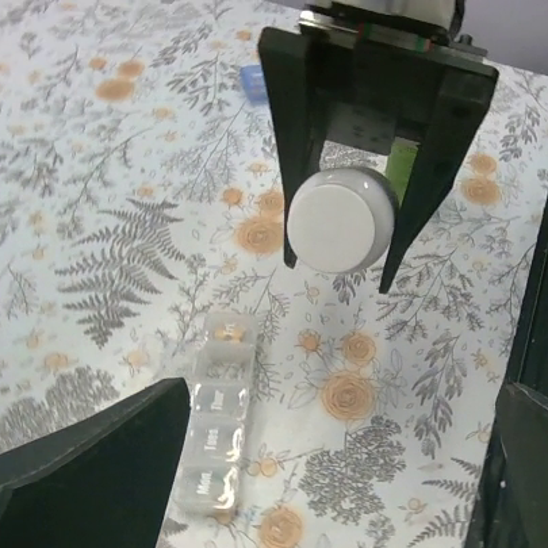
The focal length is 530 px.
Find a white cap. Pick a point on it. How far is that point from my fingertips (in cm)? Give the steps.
Where the fingertips would meet: at (343, 394), depth ≈ 14.9 cm
White cap: at (341, 210), depth ≈ 22.4 cm
Forward = object depth − fingertip depth = 22.4 − 14.9 = 7.5 cm
Right of the fingertips ≈ -0.1 cm
Down from the fingertips ≈ -6.8 cm
Straight-line distance = √(forward² + right² + down²) = √(7.5² + (-0.1)² + (-6.8)²) = 10.1 cm
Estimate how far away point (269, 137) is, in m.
0.543
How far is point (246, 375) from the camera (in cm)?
39.6
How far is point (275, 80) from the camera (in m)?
0.228
